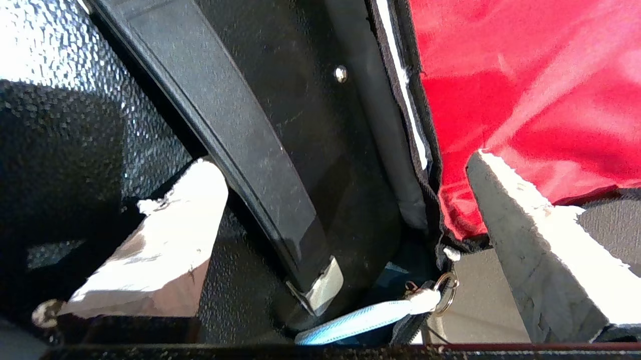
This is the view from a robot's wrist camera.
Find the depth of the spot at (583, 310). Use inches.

2.7 in

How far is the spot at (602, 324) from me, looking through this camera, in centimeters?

6.4 cm

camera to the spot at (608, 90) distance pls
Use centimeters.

20.7 cm

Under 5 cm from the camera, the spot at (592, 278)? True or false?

False

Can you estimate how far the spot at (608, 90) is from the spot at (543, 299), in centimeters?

20.2 cm

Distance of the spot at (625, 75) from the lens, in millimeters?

202 mm

